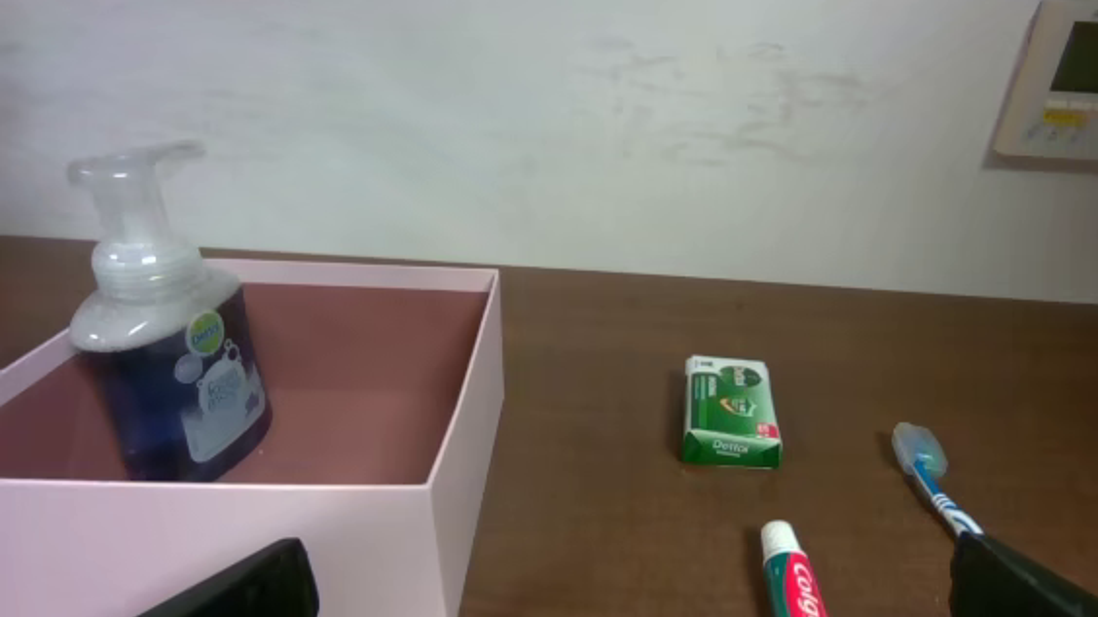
Q: how wide would u say the green carton is
A. 53 mm B. 94 mm C. 30 mm D. 17 mm
A: A
Q: The toothpaste tube vs the green carton, which is nearer the lens?
A. the toothpaste tube B. the green carton
A: A
